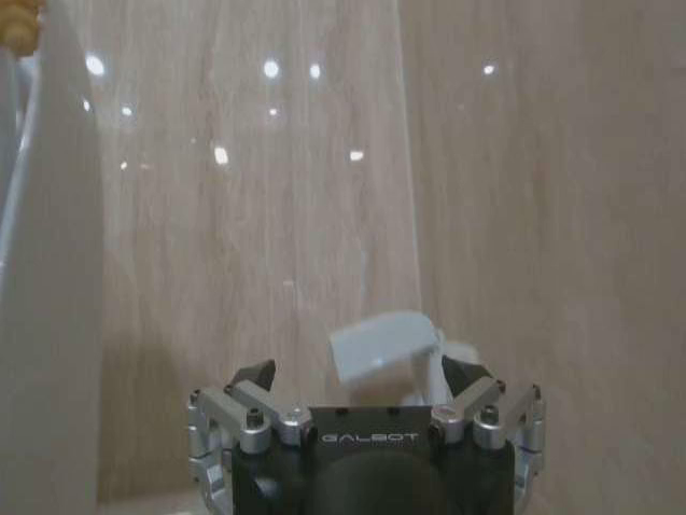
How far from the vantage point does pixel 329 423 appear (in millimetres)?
132

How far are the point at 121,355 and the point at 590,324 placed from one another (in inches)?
19.71

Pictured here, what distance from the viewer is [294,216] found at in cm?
50.7

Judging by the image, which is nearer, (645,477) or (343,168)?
(645,477)

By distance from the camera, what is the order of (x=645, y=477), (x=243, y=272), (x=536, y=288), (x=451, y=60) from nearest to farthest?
(x=645, y=477) < (x=536, y=288) < (x=451, y=60) < (x=243, y=272)

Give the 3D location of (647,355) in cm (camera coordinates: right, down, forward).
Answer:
(15.9, 3.8, 17.6)

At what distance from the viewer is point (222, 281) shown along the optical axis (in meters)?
0.48

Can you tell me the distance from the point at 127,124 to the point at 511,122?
502 mm

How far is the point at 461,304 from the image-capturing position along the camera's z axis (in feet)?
1.26

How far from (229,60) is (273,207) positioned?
0.19 meters

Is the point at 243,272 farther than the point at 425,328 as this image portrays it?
Yes

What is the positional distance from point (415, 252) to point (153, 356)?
375mm

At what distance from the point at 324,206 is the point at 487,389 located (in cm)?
39.4

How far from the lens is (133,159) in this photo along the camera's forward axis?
1.608ft

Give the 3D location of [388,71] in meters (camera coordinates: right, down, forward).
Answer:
(0.075, -0.232, 0.575)

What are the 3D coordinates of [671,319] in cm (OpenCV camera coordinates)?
(16.0, 2.3, 16.4)

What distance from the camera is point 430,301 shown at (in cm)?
47.2

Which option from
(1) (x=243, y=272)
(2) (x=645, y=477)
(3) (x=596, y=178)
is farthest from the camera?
(1) (x=243, y=272)

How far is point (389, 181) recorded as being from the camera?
53.8 cm

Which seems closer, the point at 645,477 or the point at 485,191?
the point at 645,477

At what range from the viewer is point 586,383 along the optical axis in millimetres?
215

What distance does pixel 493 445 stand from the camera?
121 mm

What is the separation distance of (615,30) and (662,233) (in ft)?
0.29
